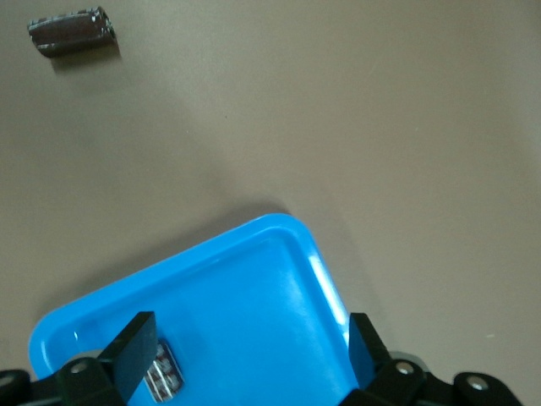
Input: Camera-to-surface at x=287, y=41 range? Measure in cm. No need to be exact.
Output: 32 cm
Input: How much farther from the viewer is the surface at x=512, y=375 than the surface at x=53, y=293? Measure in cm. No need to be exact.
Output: 5 cm
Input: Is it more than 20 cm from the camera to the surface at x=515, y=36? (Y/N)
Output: Y
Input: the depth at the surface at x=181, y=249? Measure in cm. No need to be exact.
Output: 31 cm
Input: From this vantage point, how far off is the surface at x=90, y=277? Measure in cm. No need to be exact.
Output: 30 cm
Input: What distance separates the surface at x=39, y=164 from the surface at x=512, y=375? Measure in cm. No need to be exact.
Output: 53 cm
